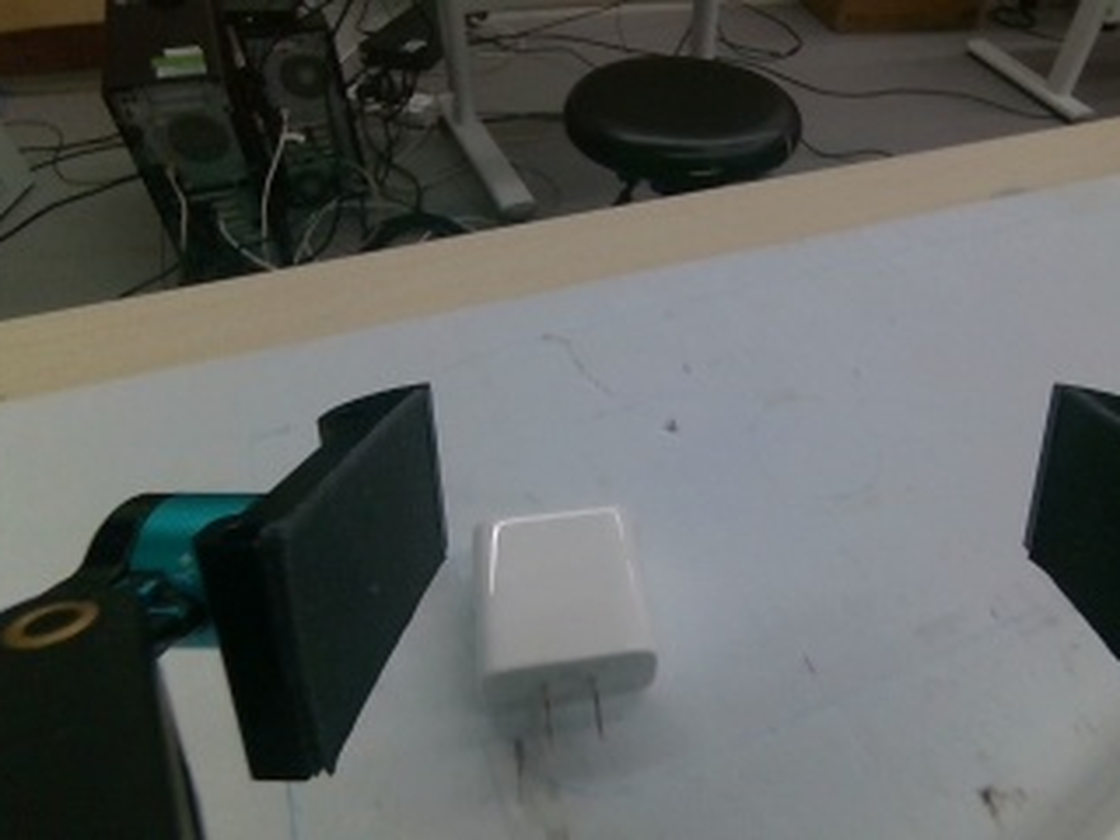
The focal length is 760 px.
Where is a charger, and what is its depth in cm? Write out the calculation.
Position in the image: (565, 600)
Opposite edges: (549, 517), (571, 698)
Span in pixels = sqrt((571 - 549)^2 + (698 - 517)^2) = 182 px
True span ≈ 5.1 cm
Depth = focal length * true span / span in pixels = 760 * 5.1 / 182 = 21.3 cm
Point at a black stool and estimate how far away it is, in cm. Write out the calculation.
Position in the image: (680, 117)
Opposite edges: (571, 143), (784, 100)
Span in pixels = sqrt((784 - 571)^2 + (143 - 100)^2) = 217 px
True span ≈ 28.2 cm
Depth = focal length * true span / span in pixels = 760 * 28.2 / 217 = 98.8 cm
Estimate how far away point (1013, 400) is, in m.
0.309
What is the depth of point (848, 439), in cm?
28.8
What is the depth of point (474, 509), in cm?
25.4
